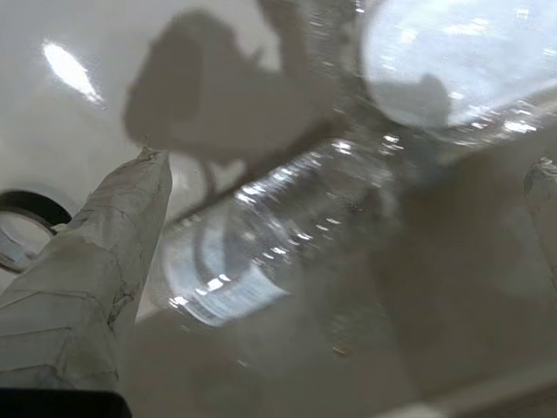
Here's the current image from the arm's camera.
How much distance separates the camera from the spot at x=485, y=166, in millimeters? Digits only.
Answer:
257
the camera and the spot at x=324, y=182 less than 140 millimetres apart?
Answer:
no
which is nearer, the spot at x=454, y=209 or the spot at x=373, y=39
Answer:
spot at x=373, y=39
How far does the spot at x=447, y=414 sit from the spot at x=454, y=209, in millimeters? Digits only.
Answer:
115
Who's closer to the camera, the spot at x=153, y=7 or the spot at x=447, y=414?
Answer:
spot at x=447, y=414
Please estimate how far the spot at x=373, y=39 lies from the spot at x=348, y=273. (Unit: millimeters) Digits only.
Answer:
133
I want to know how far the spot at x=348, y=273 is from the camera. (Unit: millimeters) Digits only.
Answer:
277
